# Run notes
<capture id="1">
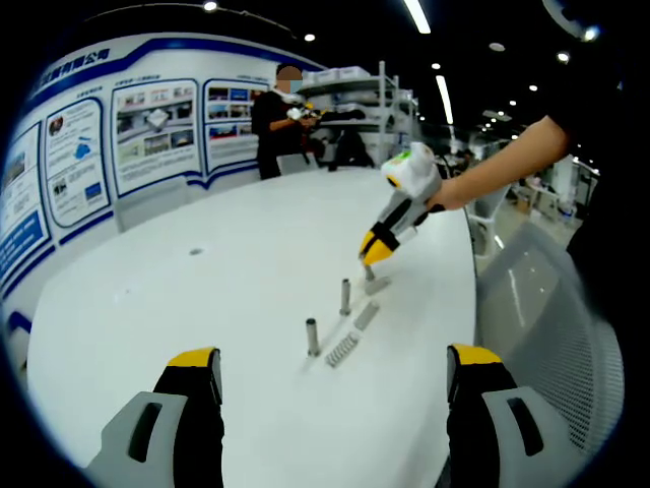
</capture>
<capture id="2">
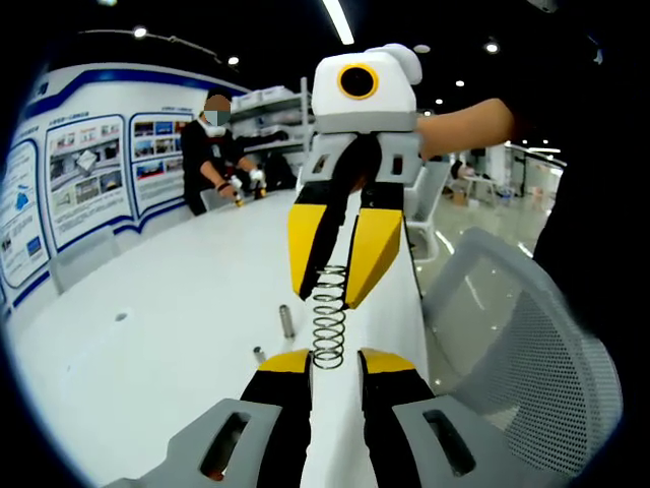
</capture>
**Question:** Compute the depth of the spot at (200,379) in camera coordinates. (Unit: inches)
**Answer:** about 8.4 inches

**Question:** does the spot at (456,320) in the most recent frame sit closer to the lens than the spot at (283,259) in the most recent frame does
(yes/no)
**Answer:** yes

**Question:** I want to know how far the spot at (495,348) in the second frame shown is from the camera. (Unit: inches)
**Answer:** about 7.1 inches

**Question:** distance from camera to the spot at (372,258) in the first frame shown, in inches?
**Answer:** about 13.0 inches

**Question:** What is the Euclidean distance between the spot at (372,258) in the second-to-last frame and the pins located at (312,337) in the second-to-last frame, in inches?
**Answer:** about 6.3 inches

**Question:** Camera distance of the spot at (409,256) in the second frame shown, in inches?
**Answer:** about 20.8 inches

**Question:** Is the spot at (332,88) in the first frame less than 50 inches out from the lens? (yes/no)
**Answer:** no

